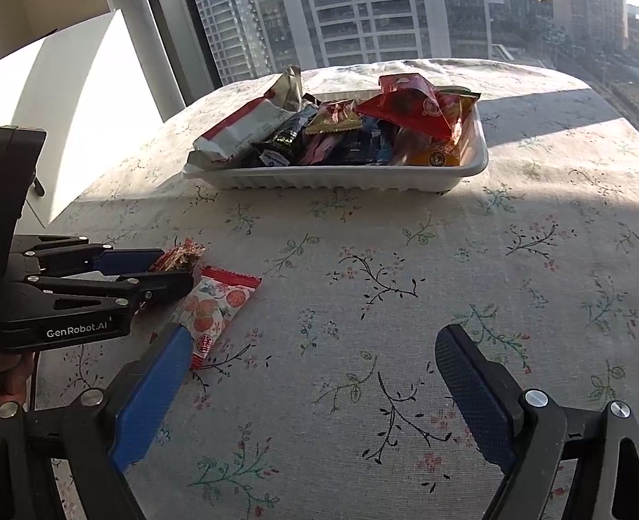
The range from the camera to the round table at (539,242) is 19 cm.
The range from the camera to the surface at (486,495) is 10 cm.
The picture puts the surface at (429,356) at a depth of 15 cm.
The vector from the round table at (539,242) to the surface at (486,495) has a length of 16 cm.
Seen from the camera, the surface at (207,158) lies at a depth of 27 cm.
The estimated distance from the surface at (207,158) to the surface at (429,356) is 23 cm.
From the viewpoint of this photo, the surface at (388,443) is 13 cm away.
